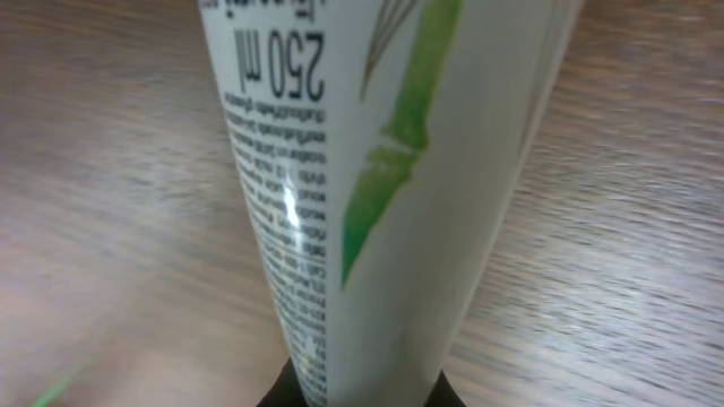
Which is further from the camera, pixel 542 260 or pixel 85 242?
pixel 85 242

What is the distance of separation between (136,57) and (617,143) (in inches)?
4.81

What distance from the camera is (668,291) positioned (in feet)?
0.29

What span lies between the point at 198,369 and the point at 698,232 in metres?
0.11

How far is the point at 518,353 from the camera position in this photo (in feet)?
0.28

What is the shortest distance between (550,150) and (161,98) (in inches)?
4.13

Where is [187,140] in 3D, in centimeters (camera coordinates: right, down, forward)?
(-5.2, -1.9, 11.1)

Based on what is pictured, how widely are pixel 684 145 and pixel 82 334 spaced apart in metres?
0.27

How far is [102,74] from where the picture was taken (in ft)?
0.36

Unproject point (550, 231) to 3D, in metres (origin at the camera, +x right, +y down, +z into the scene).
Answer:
(0.047, 0.007, 0.090)

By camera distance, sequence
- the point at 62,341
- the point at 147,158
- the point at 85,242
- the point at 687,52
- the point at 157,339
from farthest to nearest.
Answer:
the point at 62,341 → the point at 157,339 → the point at 85,242 → the point at 147,158 → the point at 687,52

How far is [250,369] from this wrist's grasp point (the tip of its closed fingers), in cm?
9.7

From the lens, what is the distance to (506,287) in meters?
0.10

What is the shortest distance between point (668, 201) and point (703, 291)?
26 millimetres

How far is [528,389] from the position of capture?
3.21 inches

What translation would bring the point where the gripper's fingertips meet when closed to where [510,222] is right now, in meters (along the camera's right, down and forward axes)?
(0.038, -0.030, -0.003)

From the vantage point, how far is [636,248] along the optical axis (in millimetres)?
85

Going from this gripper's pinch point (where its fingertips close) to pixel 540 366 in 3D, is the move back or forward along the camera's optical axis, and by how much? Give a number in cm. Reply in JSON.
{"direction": "back", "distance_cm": 2.1}

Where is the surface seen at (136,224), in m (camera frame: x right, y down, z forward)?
(-0.085, 0.008, 0.140)

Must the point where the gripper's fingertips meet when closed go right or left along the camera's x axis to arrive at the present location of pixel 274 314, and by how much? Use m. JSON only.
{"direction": "left", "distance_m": 0.032}

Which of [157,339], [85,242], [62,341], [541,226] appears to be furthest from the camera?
[62,341]

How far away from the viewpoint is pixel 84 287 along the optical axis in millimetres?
179

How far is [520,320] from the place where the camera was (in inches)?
4.18

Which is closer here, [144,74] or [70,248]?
[144,74]

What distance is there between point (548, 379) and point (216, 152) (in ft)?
0.33

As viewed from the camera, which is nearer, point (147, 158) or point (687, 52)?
point (687, 52)

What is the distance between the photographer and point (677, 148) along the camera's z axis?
7.3 centimetres
